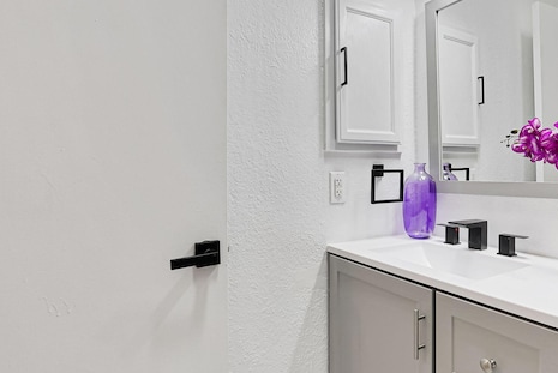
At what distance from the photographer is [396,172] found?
1.55 m

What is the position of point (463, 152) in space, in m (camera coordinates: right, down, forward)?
(0.77, -0.14, 1.44)

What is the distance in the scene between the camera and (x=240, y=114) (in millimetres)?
1211

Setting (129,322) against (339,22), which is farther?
(339,22)

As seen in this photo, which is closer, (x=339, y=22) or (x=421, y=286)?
(x=421, y=286)

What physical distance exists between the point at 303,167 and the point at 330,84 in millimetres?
344

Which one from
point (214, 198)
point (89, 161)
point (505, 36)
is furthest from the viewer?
point (505, 36)

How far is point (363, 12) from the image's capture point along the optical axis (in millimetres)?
1409

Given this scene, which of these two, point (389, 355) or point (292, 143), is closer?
point (389, 355)

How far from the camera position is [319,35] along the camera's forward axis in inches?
53.5

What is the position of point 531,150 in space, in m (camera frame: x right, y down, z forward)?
(0.75, -0.11, 1.02)

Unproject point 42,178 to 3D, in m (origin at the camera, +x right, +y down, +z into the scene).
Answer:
(-0.55, -0.02, 0.86)

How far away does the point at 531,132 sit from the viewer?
3.34ft

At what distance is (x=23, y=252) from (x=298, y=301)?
0.86 meters

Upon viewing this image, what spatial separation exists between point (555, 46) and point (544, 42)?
0.04 meters

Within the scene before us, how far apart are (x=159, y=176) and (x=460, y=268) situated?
106 centimetres

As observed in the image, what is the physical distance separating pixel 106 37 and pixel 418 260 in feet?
4.13

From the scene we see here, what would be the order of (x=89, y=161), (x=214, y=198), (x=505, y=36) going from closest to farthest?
(x=89, y=161), (x=214, y=198), (x=505, y=36)

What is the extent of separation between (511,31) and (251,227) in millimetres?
1180

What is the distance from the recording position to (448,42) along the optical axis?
4.76 ft

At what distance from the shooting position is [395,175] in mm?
1566

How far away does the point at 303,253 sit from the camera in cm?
135

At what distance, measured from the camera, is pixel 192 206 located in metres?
1.03
